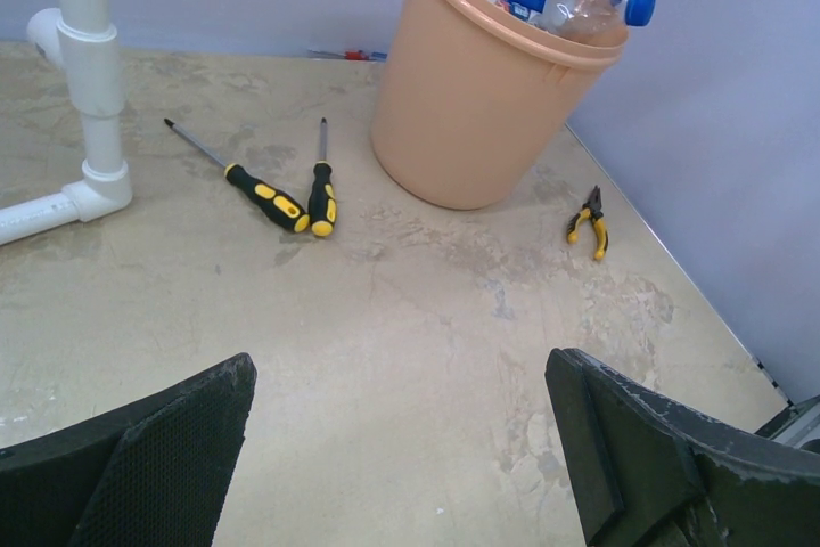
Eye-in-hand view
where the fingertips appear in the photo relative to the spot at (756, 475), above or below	above
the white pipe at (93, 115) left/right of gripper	left
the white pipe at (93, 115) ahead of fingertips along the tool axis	25.0 centimetres
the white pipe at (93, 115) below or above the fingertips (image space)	above
